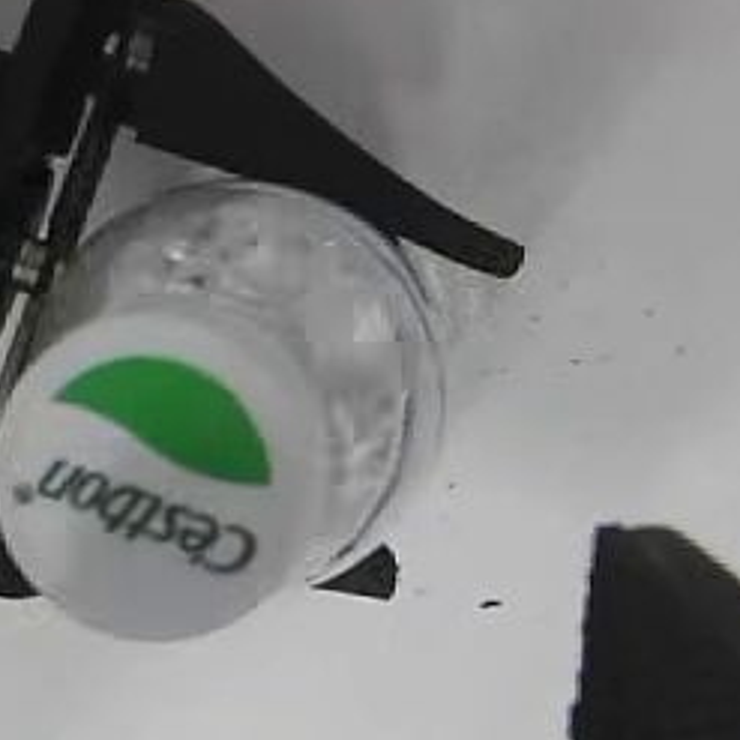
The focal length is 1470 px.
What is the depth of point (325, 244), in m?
0.19
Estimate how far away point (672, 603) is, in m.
0.10
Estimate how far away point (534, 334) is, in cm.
30.6
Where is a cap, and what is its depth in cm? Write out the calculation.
Location: (139, 483)
Opposite edges: (157, 313), (157, 639)
Apparent size = 639 − 313 = 326 px
Physical size ≈ 3.1 cm
Depth = focal length × physical size ÷ apparent size = 1470 × 3.1 ÷ 326 = 14.0 cm
